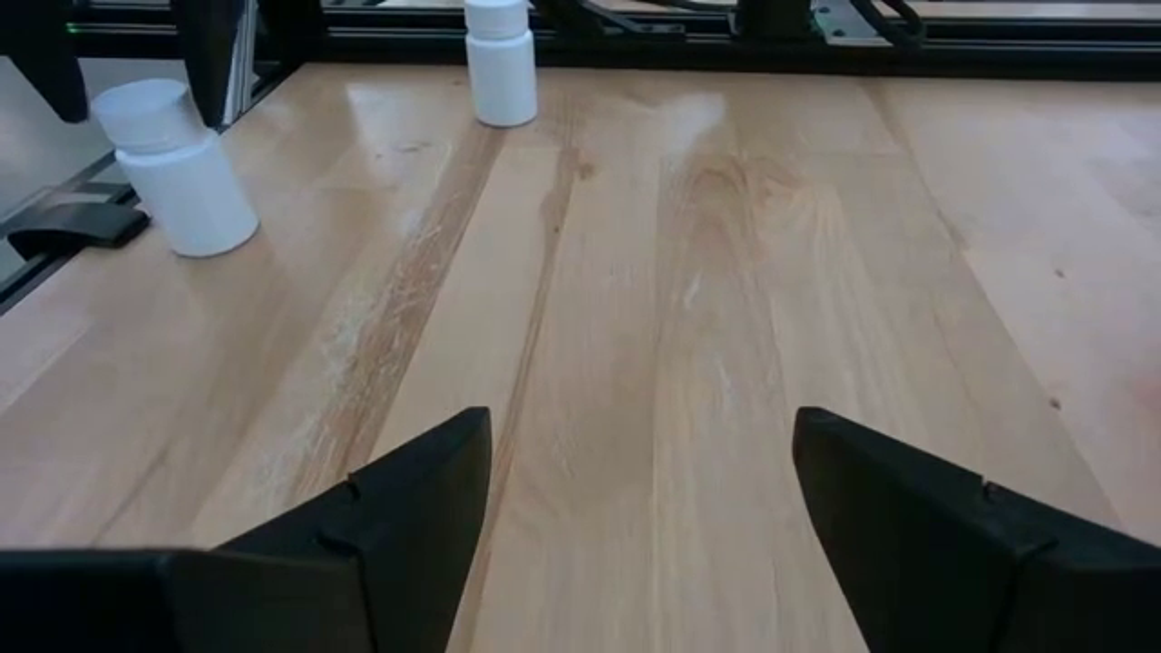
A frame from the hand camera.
Cropping away the half of the image with the bottle near (171, 156), which half would be kept, right or left?
right
If the left and right halves of the photo were swapped, would the cap near (147, 111) end up in the left half?
no
Relative to the cap near (147, 111), is steering to the left a move toward or away from it?
toward
